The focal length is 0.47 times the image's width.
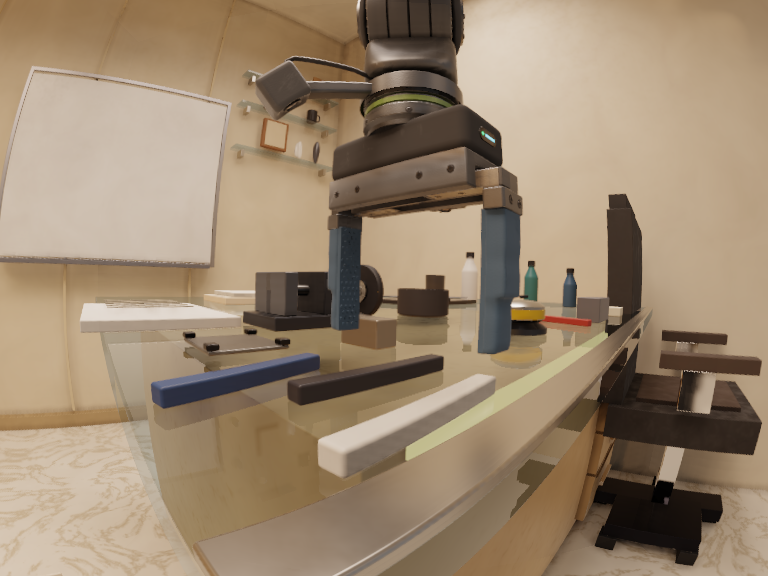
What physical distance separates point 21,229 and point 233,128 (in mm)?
1510

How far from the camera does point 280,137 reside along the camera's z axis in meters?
2.351

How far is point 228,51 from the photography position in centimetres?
205.3

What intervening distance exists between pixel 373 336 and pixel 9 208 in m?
2.119

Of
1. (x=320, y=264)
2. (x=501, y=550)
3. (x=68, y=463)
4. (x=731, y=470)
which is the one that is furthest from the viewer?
(x=320, y=264)

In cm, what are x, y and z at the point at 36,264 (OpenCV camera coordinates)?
(-187.8, -12.7, 132.7)

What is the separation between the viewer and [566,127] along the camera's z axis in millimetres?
1550

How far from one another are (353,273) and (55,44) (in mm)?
2589

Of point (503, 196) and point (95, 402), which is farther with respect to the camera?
point (95, 402)

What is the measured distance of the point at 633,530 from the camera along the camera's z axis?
78.7cm

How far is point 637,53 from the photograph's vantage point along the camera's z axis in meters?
1.228

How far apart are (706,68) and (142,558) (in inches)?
114.81

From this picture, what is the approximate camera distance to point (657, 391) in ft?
3.016

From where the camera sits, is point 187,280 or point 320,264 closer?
point 187,280

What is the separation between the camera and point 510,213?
6.88 inches

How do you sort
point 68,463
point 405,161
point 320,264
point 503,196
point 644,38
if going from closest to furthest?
point 503,196, point 405,161, point 68,463, point 644,38, point 320,264

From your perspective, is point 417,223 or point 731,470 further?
point 417,223

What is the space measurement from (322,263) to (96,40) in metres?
2.340

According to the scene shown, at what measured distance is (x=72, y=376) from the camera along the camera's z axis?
1.481 metres

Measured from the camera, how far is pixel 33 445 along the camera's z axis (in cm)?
109.4

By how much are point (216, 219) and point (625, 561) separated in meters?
2.580

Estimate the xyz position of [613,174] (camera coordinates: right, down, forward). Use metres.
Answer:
(1.066, -0.527, 1.403)

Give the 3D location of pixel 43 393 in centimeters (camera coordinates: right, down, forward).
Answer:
(-190.0, 58.9, 133.7)
